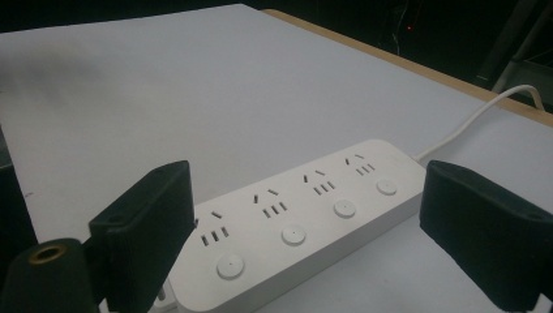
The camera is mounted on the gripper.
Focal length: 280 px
[request] Relative to the camera, where is the power strip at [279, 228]? Axes are x right, y down, z forward; units are inches.
[reply] (0.1, 1.8, 7.0)
[request] Using a camera-centered coordinate system with x right, y down, z forward, where is the round button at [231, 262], in inches?
[reply] (-1.0, 2.3, 6.1)
